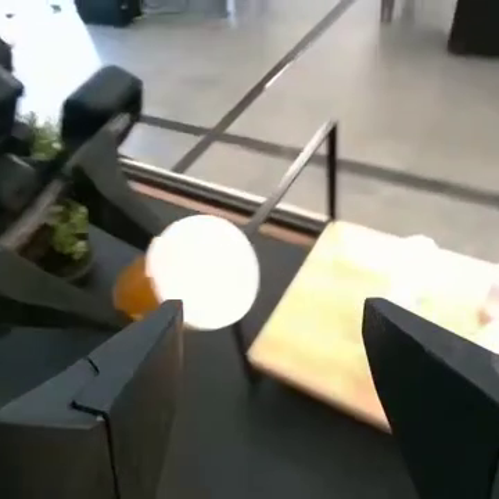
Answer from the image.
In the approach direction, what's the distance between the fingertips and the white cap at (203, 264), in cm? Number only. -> 6.2
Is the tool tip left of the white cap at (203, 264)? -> No
